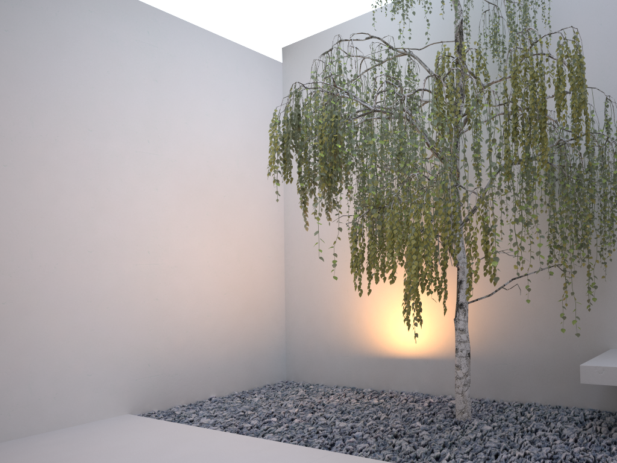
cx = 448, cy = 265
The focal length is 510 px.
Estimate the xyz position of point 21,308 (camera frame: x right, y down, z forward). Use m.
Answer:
(-2.77, 0.28, 3.28)

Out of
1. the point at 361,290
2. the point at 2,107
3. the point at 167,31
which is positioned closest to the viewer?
the point at 361,290

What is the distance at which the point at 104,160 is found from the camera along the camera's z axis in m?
3.73

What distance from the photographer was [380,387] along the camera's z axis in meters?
4.43

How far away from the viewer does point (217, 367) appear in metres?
4.43

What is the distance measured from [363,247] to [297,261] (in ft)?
7.95

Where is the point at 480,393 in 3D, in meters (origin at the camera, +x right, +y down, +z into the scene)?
(0.25, 0.98, 3.91)

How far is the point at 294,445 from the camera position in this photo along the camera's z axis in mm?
2849

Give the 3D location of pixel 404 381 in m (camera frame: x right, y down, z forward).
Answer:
(-0.38, 0.98, 4.29)

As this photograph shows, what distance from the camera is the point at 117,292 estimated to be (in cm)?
377

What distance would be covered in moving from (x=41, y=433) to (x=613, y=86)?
4411 mm

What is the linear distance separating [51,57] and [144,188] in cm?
103

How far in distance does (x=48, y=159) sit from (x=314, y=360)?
260 centimetres

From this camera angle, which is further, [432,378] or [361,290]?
[432,378]

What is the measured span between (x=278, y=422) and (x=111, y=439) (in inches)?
38.5

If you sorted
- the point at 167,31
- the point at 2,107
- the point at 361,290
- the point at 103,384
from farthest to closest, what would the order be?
the point at 167,31 > the point at 103,384 > the point at 2,107 > the point at 361,290

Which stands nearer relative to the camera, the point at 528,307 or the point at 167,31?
the point at 528,307

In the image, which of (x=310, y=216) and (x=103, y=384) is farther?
(x=310, y=216)

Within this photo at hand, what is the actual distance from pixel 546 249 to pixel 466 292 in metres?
1.41

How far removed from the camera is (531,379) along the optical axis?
3.69 metres

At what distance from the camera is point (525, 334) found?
3729 mm

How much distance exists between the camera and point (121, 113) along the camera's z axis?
3.84 meters

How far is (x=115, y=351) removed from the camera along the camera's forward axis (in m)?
3.74
